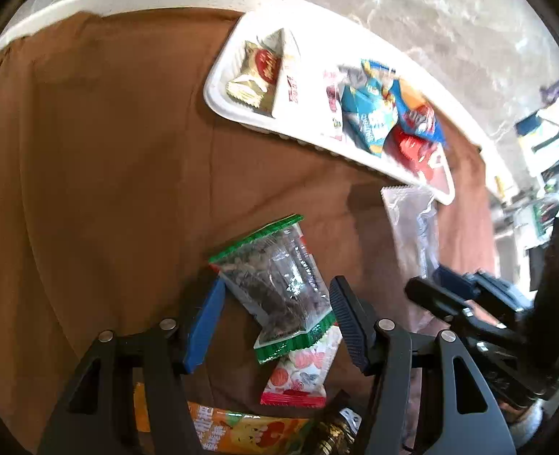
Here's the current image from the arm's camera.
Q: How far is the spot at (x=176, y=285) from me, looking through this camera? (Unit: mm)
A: The camera is 113 mm from the spot at (x=176, y=285).
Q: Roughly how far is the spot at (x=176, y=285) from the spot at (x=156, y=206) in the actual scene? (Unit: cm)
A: Straight line: 4.7 cm.
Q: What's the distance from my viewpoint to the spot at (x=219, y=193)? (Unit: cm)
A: I'd estimate 13.5 cm.
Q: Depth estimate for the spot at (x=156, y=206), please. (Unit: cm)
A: 11.8 cm from the camera.
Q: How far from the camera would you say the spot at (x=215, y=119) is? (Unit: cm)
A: It's 14.5 cm away.
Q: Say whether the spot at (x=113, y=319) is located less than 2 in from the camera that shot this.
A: No.
